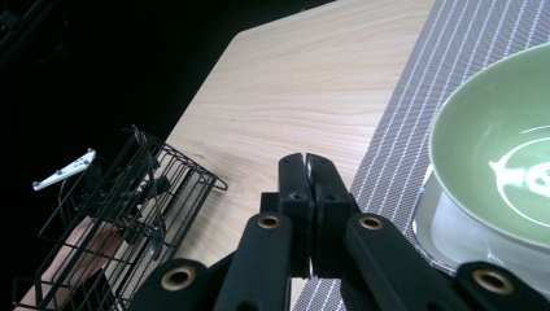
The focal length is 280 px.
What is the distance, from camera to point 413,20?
0.345 meters

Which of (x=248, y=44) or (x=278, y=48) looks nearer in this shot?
(x=278, y=48)

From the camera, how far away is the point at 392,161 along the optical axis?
26.3 centimetres

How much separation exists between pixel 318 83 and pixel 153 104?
3.140ft

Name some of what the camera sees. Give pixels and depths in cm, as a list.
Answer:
- green bowl [500, 148]: 19.3 cm

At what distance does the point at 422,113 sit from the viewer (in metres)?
0.269

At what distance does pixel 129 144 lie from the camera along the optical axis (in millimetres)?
377

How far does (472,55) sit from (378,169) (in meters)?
0.142

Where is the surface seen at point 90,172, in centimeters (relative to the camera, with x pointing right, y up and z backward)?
(-27.3, -2.6, -41.4)

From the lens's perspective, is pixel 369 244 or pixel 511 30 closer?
pixel 369 244

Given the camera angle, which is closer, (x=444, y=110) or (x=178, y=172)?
(x=444, y=110)

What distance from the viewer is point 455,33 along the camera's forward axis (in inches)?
11.55

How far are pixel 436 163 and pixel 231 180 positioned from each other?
0.292 meters

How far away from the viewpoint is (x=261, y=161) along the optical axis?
389 millimetres

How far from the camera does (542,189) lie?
0.582 feet

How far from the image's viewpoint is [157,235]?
1.269 ft

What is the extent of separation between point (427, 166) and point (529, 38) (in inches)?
5.59

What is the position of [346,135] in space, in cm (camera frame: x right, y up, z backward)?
(8.1, 2.2, -31.6)
